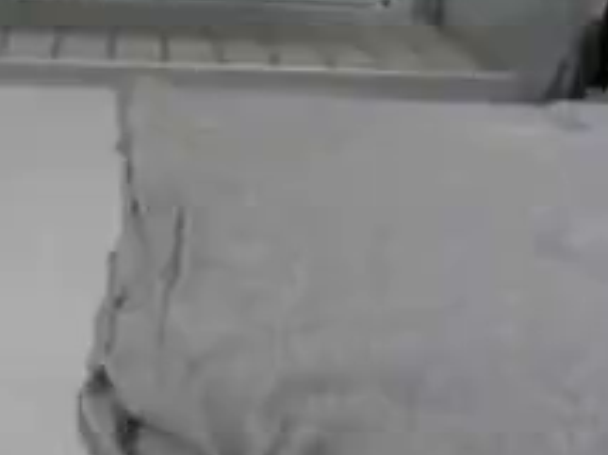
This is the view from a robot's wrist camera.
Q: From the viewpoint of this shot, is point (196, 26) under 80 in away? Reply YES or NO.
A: YES
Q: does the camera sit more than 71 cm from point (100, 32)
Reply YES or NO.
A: YES
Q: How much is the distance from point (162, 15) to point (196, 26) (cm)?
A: Approx. 6.3 cm
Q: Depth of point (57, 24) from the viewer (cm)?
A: Approx. 104.3 cm
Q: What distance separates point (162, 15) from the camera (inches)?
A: Approx. 46.1 in
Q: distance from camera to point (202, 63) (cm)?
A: Approx. 99.6 cm
